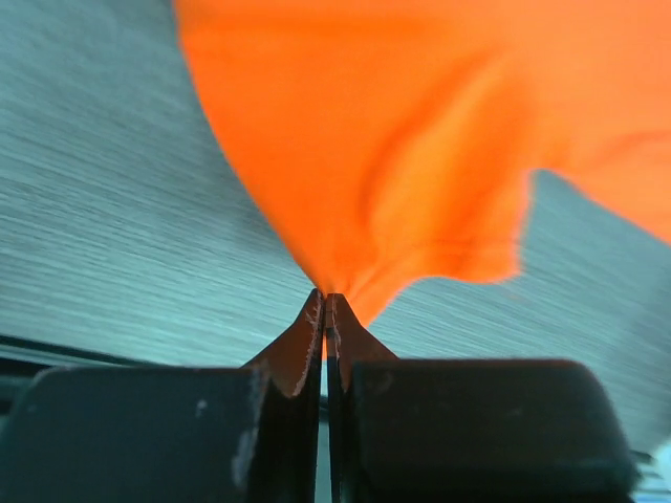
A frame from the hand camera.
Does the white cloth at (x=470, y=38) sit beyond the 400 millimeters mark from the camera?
I can't tell, because I don't see any white cloth.
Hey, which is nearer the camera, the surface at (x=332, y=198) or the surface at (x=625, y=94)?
The surface at (x=332, y=198).
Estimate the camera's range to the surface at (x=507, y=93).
201 millimeters.
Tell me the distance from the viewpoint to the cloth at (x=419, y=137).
191 millimeters.
